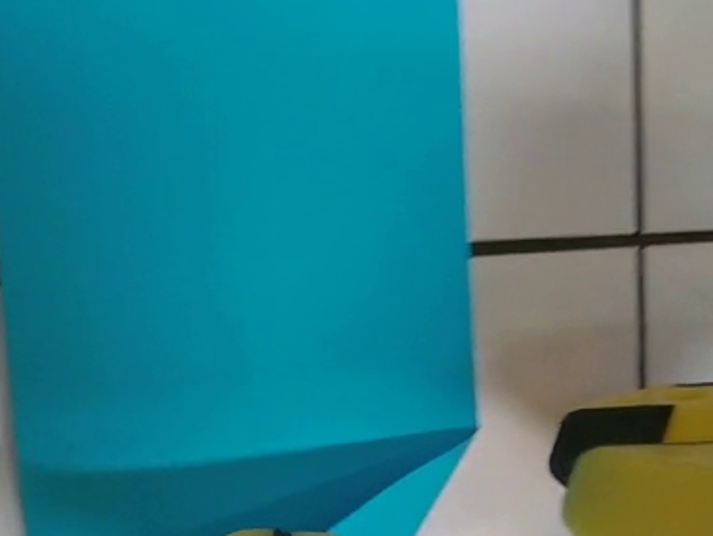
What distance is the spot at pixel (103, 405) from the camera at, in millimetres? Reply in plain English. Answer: The range from the camera to the spot at pixel (103, 405) is 121 mm.
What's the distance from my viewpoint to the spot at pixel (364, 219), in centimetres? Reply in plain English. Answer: In this image, the depth of the spot at pixel (364, 219) is roughly 15.7 cm.
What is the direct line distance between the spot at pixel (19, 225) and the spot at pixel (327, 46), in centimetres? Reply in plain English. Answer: The straight-line distance between the spot at pixel (19, 225) and the spot at pixel (327, 46) is 7.1 cm.
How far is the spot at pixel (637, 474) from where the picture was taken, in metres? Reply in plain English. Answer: The range from the camera to the spot at pixel (637, 474) is 0.125 m.
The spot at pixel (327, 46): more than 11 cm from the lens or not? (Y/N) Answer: Y.
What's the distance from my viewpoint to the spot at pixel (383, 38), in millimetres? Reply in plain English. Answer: Looking through the camera, the spot at pixel (383, 38) is about 160 mm away.
